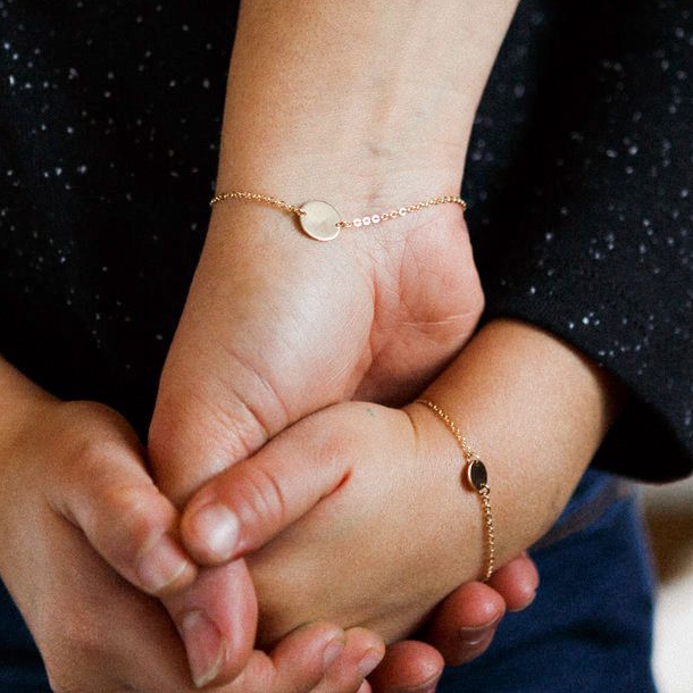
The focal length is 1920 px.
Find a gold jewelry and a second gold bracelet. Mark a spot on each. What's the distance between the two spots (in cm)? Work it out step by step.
Gold jewelry: pixel (327, 217), depth ~ 42.4 cm
Second gold bracelet: pixel (472, 479), depth ~ 42.0 cm
Offset across the image ~ 6.6 cm
Depth offset = 42.4 - 42.0 = 0.4 cm
Distance = sqrt(offset across the image**2 + depth offset**2) = sqrt(6.6**2 + 0.4**2) = 6.6 cm
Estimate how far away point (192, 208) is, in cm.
46.2
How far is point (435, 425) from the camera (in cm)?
42.3
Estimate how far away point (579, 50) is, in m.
0.489
